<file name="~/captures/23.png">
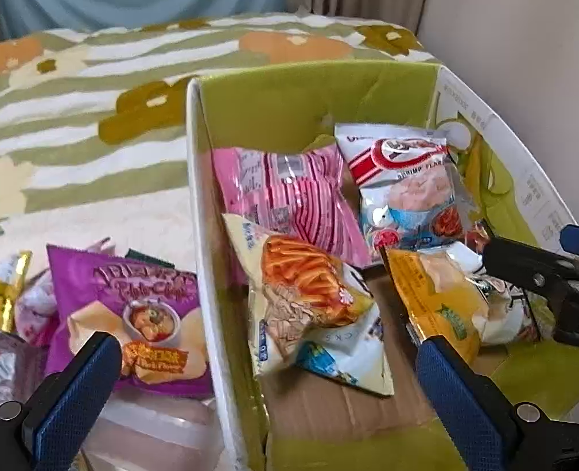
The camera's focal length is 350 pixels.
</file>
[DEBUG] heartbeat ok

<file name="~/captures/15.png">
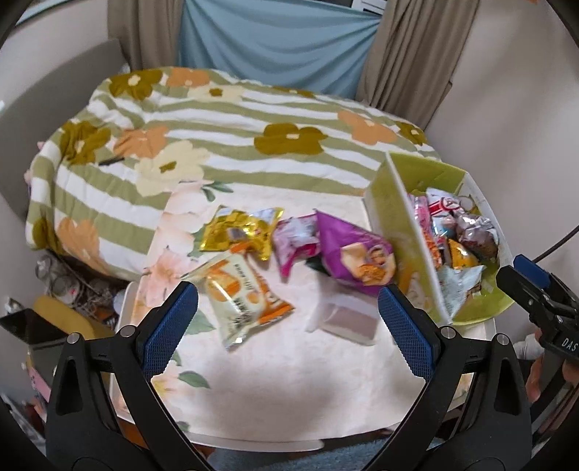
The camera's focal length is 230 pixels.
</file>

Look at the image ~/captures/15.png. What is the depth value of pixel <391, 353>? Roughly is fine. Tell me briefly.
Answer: Somewhere near 11 inches.
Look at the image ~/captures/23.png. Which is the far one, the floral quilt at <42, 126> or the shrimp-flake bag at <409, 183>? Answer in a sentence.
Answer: The floral quilt is further.
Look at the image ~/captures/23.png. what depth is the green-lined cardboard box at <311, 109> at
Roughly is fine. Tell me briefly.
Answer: Maybe 12 inches.
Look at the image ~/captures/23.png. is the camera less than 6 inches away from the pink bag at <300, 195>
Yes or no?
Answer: No.
